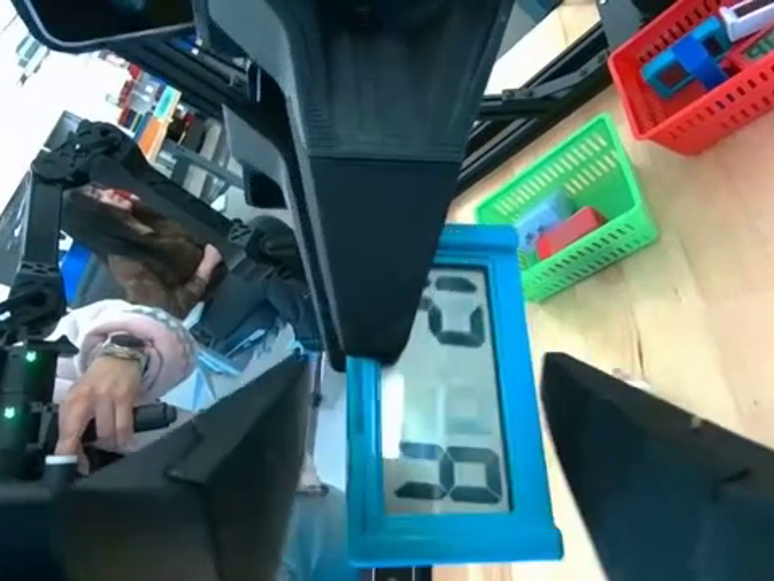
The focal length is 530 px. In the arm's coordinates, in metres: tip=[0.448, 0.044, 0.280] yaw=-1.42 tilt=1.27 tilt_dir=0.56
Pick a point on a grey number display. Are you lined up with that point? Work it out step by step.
Grey number display: pixel (453, 405)
Going straight down, the gripper lands at: (433, 376)
Error right in the image: about 0.006 m
Error up in the image: about -0.010 m
Image right, in the arm's axes = (cos(yaw), sin(yaw)) = (cos(-1.42), sin(-1.42)) = (0.150, -0.989)
Image up, in the arm's axes = (-sin(yaw), cos(yaw)) = (0.989, 0.150)
Move = error right * image right + error up * image up = 0.006 * (0.150, -0.989) + (-0.010) * (0.989, 0.150) = (-0.009, -0.007) m
New position = tip + move = (0.448, 0.044) + (-0.009, -0.007) = (0.439, 0.037) m
Length of the move = sqrt((-0.009)^2 + (-0.007)^2) = 0.011 m
Lined up (within 0.02 m)? 0.011 < 0.02, so yes
